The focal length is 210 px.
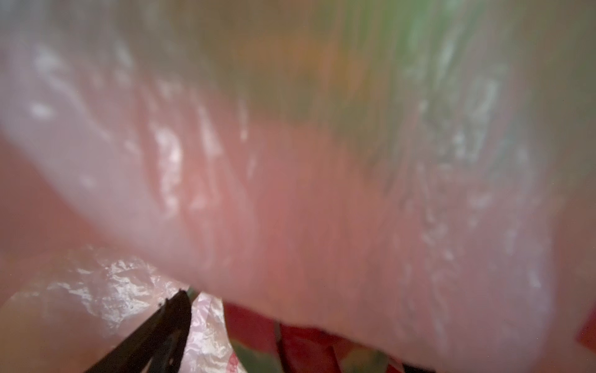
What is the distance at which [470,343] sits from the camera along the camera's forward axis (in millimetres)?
132

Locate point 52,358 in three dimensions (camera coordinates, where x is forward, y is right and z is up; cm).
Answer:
(14.0, -16.0, -11.2)

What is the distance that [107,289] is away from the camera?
15.1 cm

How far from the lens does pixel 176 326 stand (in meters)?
0.08

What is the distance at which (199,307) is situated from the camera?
15.1 centimetres

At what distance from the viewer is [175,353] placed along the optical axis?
3.25 inches

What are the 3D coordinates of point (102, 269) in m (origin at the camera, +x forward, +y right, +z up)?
(0.155, -0.139, -0.062)

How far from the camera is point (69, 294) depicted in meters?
0.15

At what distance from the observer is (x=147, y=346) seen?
6.7 cm

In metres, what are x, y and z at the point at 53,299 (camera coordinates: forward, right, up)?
(0.149, -0.170, -0.080)

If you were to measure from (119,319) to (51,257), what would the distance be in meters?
0.07

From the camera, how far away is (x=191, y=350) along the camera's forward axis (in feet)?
0.47

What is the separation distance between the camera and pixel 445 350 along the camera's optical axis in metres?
0.06
